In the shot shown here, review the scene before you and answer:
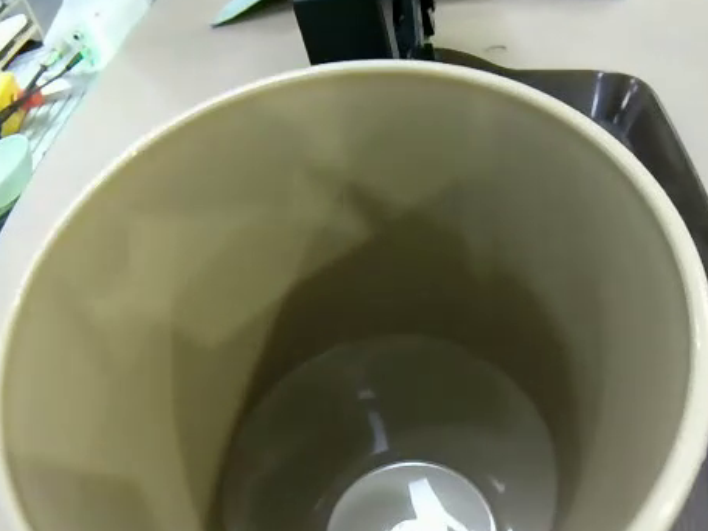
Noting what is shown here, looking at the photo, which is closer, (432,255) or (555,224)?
(555,224)

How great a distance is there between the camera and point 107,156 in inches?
15.05

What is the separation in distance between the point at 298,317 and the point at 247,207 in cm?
3.6

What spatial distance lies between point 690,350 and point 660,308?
13mm

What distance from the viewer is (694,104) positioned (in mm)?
310

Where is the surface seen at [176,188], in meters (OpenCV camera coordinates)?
(-0.038, -0.017, 0.115)

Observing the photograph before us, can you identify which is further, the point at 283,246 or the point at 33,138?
the point at 33,138

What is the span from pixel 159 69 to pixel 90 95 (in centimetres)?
6.9

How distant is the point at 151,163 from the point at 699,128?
0.320 m

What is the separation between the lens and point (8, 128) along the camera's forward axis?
739 mm

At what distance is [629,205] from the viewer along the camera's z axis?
0.086 m

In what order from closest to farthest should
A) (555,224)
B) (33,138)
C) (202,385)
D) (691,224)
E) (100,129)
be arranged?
(555,224), (202,385), (691,224), (100,129), (33,138)

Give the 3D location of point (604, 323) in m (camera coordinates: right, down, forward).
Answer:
(0.049, 0.011, 0.102)

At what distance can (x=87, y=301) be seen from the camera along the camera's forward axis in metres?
0.104

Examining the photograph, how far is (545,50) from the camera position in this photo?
14.49 inches

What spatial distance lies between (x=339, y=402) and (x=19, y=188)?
63.1cm

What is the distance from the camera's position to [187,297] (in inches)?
4.94

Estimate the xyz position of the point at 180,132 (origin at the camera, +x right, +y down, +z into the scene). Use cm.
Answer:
(-3.6, -2.8, 11.1)

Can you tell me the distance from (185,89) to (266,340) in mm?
333

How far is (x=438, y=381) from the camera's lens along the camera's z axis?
15.3 centimetres

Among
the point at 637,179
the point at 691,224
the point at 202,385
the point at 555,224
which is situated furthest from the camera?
the point at 691,224

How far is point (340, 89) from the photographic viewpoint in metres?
0.113

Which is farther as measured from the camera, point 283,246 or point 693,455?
point 283,246
